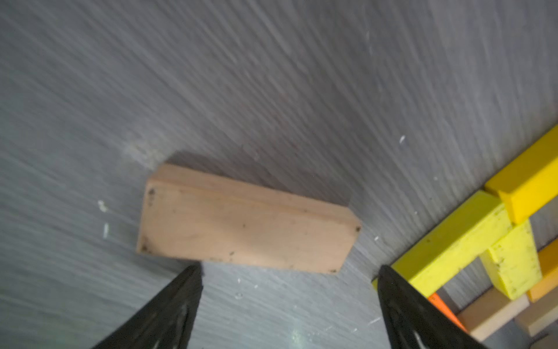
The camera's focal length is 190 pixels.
the plain tan plank located at (210, 217) overall length = 87 mm
